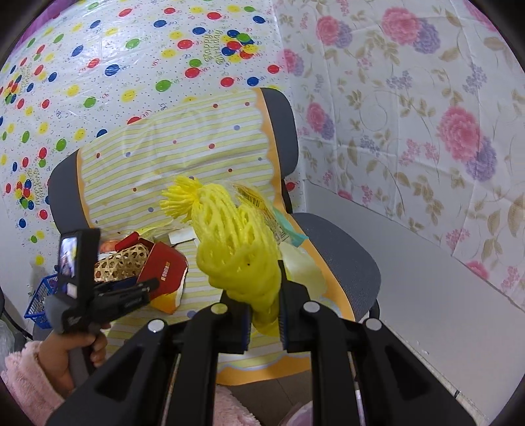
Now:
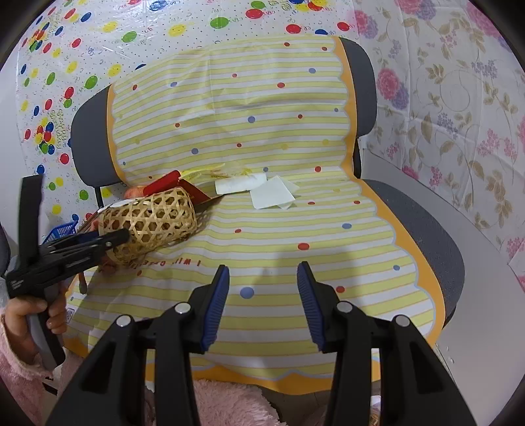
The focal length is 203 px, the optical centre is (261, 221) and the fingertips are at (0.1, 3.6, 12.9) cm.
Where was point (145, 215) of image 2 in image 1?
[118, 266]
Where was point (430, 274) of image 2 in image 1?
[337, 287]
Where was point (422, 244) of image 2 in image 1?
[332, 264]
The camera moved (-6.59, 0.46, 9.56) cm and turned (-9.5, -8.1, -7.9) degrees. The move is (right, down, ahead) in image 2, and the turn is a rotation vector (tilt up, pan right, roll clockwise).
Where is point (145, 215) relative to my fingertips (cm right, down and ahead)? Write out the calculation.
Same point in image 1: (118, 266)
Lens distortion: too large to triangulate
Estimated depth: about 22.7 cm
Right of the camera: about -14.8 cm
Down from the camera: about -0.7 cm
Offset = (right, down, depth) - fingertips = (-14.8, -0.7, 22.7) - (0.1, 3.6, 12.9) = (-14.9, -4.3, 9.8) cm
Between the fingers? no
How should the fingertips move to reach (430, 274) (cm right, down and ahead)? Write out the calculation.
Same point in image 1: (337, 287)
Lens distortion: too large to triangulate
Estimated depth: about 17.3 cm
Right of the camera: about 20.2 cm
Down from the camera: about 6.4 cm
Offset = (right, down, depth) - fingertips = (20.2, 6.4, 17.3) - (0.1, 3.6, 12.9) = (20.1, 2.8, 4.4) cm
Between the fingers? no
